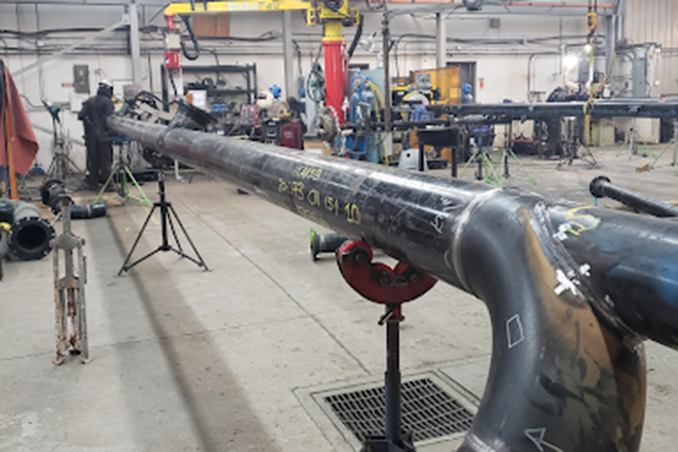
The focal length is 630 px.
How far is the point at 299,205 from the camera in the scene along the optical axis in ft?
5.74

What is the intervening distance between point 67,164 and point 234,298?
366 inches

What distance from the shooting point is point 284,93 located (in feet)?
48.7

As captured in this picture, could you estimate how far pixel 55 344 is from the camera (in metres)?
3.72

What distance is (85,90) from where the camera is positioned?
13031mm

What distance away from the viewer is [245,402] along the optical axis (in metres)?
2.91

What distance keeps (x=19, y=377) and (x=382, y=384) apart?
186 cm

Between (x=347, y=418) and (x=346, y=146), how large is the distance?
6915 millimetres

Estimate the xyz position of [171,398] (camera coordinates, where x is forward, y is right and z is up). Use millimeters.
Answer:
(2984, -788, -810)

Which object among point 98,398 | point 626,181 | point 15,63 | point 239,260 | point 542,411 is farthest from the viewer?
point 15,63

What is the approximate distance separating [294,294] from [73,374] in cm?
169

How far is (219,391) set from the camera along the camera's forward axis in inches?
120

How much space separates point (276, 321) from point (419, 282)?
2.31 m

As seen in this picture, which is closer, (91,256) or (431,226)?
(431,226)

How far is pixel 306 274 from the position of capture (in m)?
5.07

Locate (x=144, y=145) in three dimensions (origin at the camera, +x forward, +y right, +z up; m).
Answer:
(4.14, -1.27, 0.52)

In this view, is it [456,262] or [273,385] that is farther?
[273,385]

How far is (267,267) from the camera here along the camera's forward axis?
5.33m

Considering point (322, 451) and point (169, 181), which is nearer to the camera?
point (322, 451)

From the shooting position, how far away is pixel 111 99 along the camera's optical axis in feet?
30.8

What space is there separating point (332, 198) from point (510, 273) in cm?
66

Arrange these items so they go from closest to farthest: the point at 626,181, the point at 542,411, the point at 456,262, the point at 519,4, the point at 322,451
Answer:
the point at 542,411 → the point at 456,262 → the point at 322,451 → the point at 626,181 → the point at 519,4

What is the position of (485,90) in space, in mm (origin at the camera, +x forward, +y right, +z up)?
(17062, 3939, 3636)
